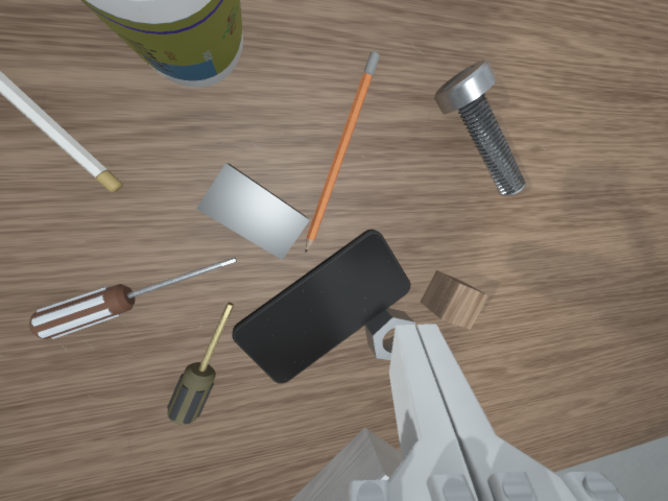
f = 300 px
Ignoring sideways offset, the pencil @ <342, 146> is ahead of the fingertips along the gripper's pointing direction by 150 mm.
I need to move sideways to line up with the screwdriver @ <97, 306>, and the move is 171 mm left.
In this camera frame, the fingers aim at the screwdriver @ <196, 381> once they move down.
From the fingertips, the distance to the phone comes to 145 mm.
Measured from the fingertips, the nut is 149 mm away.
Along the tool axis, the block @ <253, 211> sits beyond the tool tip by 112 mm.
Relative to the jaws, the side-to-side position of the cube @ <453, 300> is 74 mm right.
